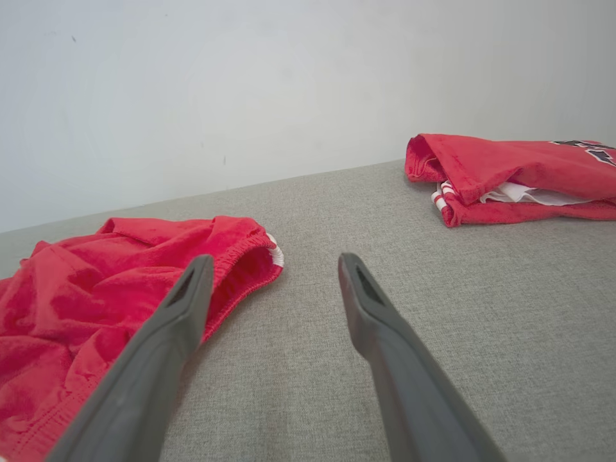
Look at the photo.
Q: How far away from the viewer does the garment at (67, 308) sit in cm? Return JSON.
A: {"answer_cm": 19.3}
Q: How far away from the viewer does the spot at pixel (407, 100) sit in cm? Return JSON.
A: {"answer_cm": 58.1}
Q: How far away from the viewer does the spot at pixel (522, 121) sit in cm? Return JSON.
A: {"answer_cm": 60.3}
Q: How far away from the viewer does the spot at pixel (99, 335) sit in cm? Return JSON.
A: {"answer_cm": 17.6}
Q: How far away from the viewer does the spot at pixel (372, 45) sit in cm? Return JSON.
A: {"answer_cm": 54.1}
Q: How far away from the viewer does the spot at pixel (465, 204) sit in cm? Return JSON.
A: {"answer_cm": 28.4}
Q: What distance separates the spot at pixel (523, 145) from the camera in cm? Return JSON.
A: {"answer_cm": 34.5}
